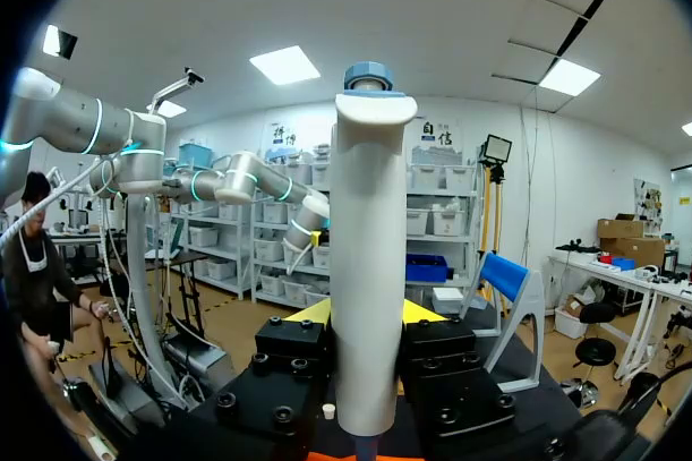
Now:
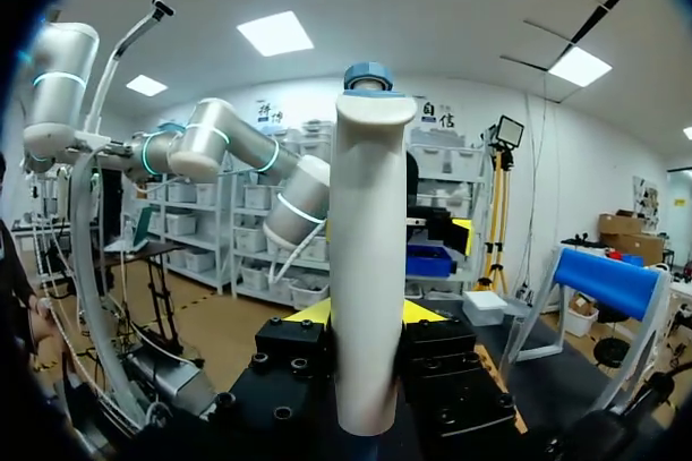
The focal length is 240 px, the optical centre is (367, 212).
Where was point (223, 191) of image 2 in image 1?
[244, 208]
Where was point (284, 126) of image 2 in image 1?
[297, 148]
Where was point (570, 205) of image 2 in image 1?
[567, 212]
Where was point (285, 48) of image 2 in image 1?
[295, 77]
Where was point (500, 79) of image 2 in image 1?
[494, 95]
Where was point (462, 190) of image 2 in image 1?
[454, 204]
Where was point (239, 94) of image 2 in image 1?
[254, 117]
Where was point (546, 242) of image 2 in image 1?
[544, 249]
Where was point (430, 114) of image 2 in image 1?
[430, 133]
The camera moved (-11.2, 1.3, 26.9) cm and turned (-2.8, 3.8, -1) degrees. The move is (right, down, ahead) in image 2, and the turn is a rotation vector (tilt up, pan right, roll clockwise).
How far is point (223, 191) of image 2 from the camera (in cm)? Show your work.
In image 1: (244, 208)
Lens distortion: too large to triangulate
Depth by eye ≈ 224.9 cm
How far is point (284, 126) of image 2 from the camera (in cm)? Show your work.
In image 1: (297, 148)
Lens distortion: too large to triangulate
Depth by eye ≈ 260.7 cm
